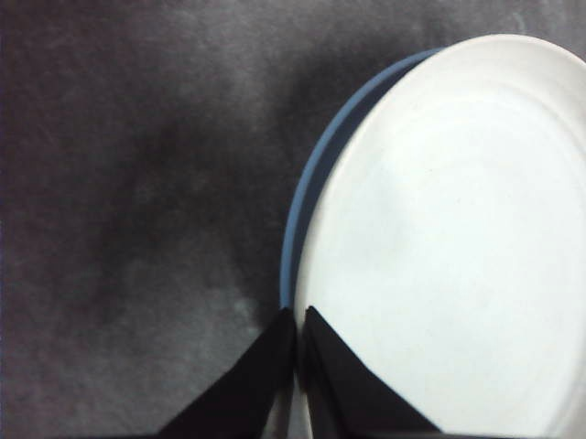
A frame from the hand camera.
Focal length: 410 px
Looking at this photo, what's the depth of pixel 421,133?

about 6.0 inches

How far are pixel 250,286 and pixel 421,133 from each other?

about 3.5 inches

Of the two, pixel 22,172 and pixel 250,286, which is closest to the camera?

pixel 22,172

How far is pixel 257,312 from where the picture was taken?

about 6.6 inches

